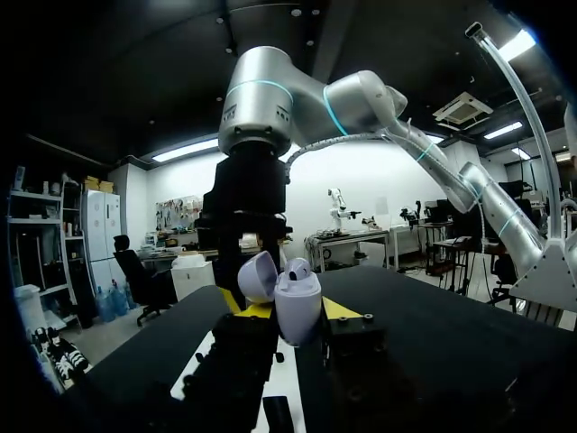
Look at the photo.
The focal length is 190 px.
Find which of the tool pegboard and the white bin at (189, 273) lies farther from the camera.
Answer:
the tool pegboard
